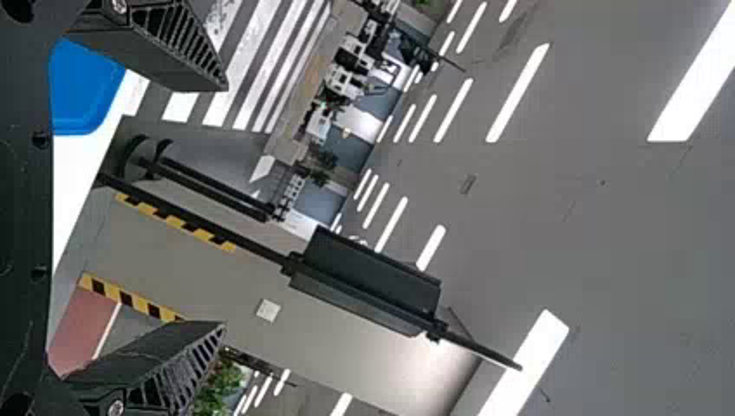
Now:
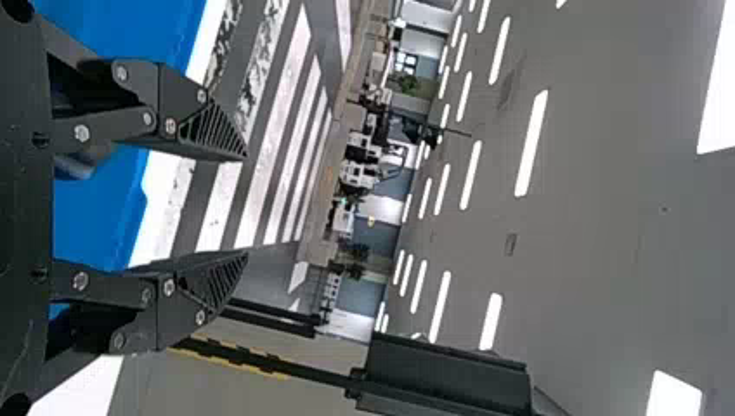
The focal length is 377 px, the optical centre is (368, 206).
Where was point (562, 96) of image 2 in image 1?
[560, 54]
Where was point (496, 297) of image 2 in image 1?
[441, 229]
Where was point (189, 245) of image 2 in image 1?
[156, 109]
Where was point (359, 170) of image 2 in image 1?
[346, 78]
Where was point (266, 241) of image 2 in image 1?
[235, 126]
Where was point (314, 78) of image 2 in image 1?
out of view
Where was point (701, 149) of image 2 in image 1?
[650, 137]
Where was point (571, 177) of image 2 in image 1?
[539, 135]
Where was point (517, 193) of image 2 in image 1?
[489, 138]
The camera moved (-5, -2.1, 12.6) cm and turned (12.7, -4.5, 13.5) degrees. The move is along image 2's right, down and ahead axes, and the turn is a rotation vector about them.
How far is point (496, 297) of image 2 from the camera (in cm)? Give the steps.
In image 1: (441, 229)
Lens distortion: small
With the camera's turn undone = (441, 229) rotated by (-12.7, 4.5, -13.5) degrees = (489, 293)
Shift in x = 489 - 496 = -7 px, too small to triangulate
Estimated depth ≈ 414.2 cm
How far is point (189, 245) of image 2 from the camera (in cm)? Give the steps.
In image 1: (156, 109)
Lens distortion: small
With the camera's turn undone = (156, 109) rotated by (-12.7, 4.5, -13.5) degrees = (190, 241)
Shift in y = 241 - 245 = -4 px, too small to triangulate
Estimated depth ≈ 224.9 cm
